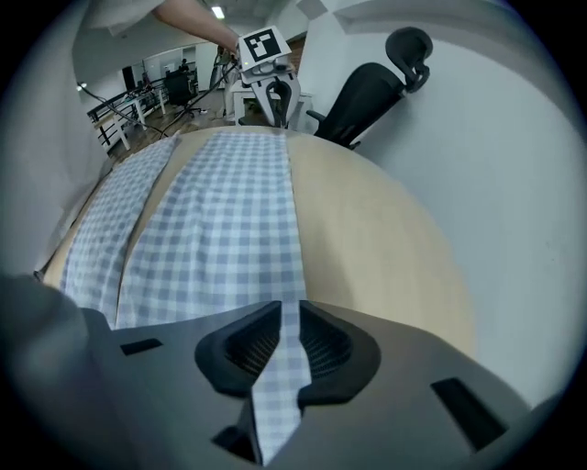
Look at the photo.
| closer to viewer point (342,242) vs point (288,298) | point (288,298) |
| depth of point (275,155) (centimetres) | 25 |
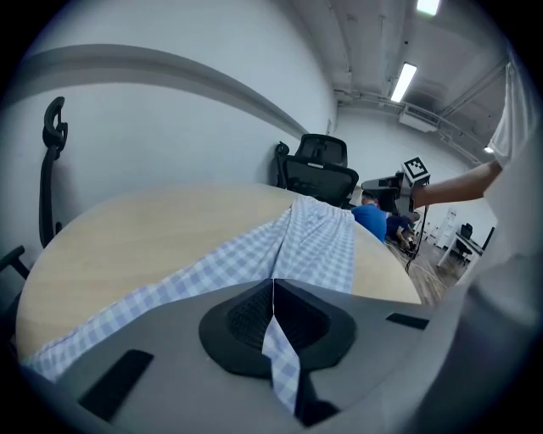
| closer to viewer point (228,117) vs point (193,284) | point (193,284) |
| depth of point (337,208) (centimetres) | 51 |
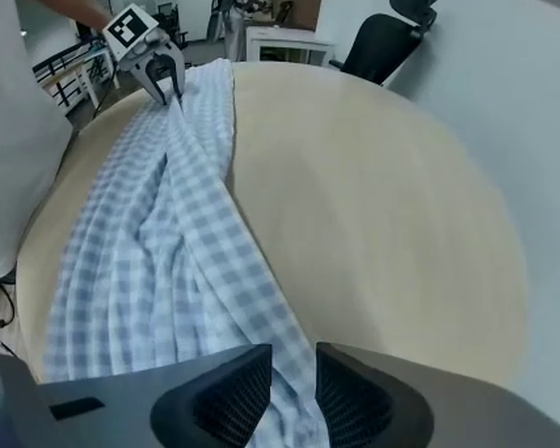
| closer to viewer point (252,70) vs point (358,333) | point (358,333) |
| depth of point (290,176) (centimetres) | 25 |
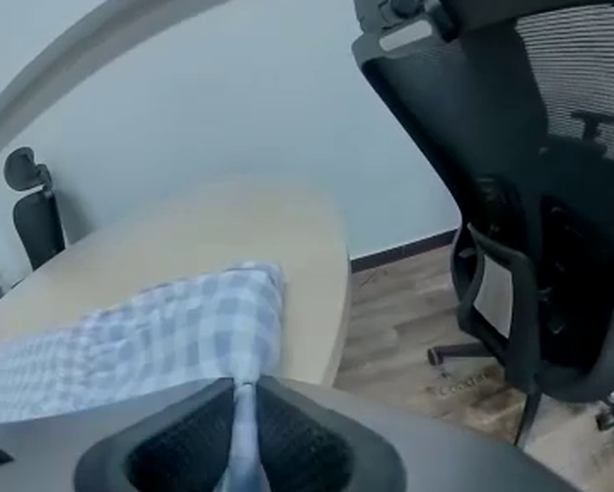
| closer to viewer point (157,123) vs point (444,76) | point (444,76) |
| depth of point (154,156) (centimetres) | 93 |
